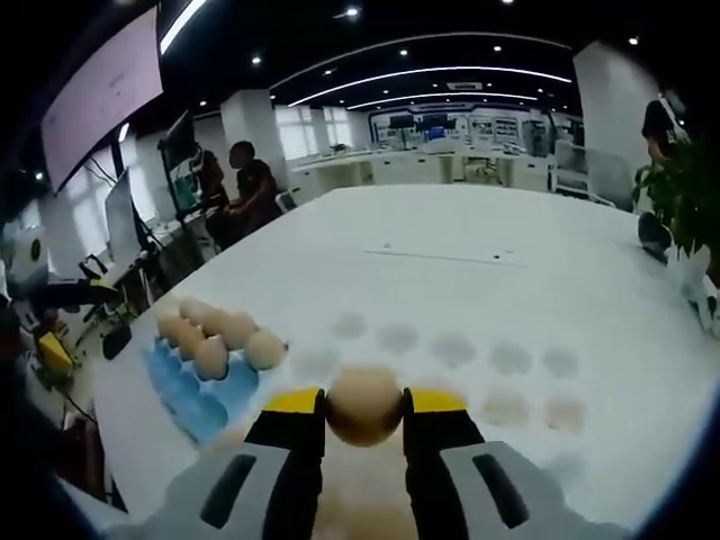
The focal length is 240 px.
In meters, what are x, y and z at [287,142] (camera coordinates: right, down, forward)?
(-1.907, -3.396, 4.988)

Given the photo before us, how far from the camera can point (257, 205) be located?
175.5 centimetres

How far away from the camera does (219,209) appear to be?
179.4cm

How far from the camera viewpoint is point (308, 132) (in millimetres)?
5375

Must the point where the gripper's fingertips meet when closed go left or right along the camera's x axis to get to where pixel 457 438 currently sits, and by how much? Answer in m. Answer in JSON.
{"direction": "right", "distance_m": 0.019}

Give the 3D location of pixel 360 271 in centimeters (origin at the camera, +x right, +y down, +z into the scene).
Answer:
(-0.6, -1.1, 38.3)

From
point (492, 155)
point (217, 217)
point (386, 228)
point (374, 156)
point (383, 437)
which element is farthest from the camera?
point (374, 156)

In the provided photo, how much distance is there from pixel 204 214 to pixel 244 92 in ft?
9.913

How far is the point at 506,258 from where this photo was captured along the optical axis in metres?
0.346

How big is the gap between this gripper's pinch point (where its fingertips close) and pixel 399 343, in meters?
0.087

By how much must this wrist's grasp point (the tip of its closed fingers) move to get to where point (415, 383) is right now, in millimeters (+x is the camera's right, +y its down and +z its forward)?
(30, 28, 46)

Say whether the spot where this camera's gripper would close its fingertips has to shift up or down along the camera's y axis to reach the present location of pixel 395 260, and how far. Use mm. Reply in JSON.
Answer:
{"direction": "up", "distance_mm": 86}

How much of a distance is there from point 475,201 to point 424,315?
510 mm

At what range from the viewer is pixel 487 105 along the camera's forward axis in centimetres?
434.9

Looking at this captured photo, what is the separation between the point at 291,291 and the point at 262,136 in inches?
173.90

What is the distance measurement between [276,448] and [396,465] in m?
0.105

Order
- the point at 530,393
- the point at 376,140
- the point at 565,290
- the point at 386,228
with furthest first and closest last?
1. the point at 376,140
2. the point at 386,228
3. the point at 565,290
4. the point at 530,393

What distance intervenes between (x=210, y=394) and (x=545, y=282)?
43.4 centimetres

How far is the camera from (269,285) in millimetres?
399

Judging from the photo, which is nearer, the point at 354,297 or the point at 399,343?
the point at 399,343

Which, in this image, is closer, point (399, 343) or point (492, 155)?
point (399, 343)

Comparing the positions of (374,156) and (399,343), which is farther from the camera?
(374,156)

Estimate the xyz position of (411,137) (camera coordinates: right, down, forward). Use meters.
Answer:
(1.129, -3.386, 4.907)

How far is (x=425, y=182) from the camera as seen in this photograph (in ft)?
7.816

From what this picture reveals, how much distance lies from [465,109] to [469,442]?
22.984 feet

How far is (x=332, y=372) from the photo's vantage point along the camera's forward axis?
7.56 inches

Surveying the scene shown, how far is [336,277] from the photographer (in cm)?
38.2
